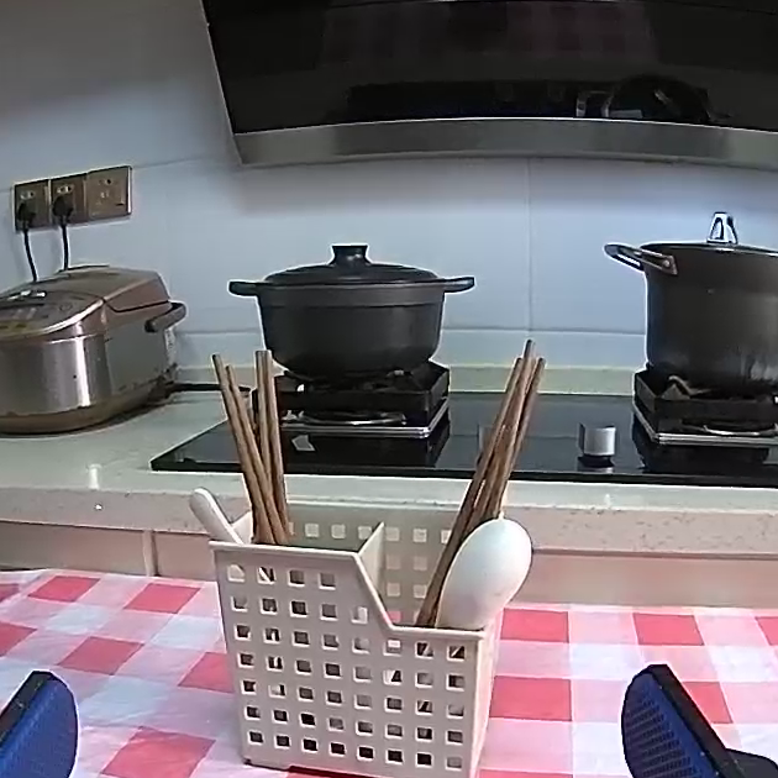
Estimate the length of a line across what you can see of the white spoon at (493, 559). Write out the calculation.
Physical span ≈ 6.1 cm
Edge pixels: (459, 628), (513, 521)
Apparent span = √((513 − 459)² + (628 − 521)²) = 120 px
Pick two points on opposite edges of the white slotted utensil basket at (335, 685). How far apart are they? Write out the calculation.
Physical span ≈ 14.8 cm
Edge pixels: (226, 644), (494, 653)
Apparent span = √((494 − 226)² + (653 − 644)²) = 268 px
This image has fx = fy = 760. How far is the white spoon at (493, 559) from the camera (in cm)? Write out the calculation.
Distance from the camera = focal length × physical span / apparent span = 760 × 6.1 / 120 = 38.6 cm
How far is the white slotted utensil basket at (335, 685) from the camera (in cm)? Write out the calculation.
Distance from the camera = focal length × physical span / apparent span = 760 × 14.8 / 268 = 42.0 cm
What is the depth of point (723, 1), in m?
0.773
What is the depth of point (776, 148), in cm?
90.6
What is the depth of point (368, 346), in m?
0.865
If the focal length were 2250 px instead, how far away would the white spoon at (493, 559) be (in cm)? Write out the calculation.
Distance from the camera = focal length × physical span / apparent span = 2250 × 6.1 / 120 = 114.4 cm
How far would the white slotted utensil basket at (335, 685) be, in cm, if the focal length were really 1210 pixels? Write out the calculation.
Distance from the camera = focal length × physical span / apparent span = 1210 × 14.8 / 268 = 66.8 cm
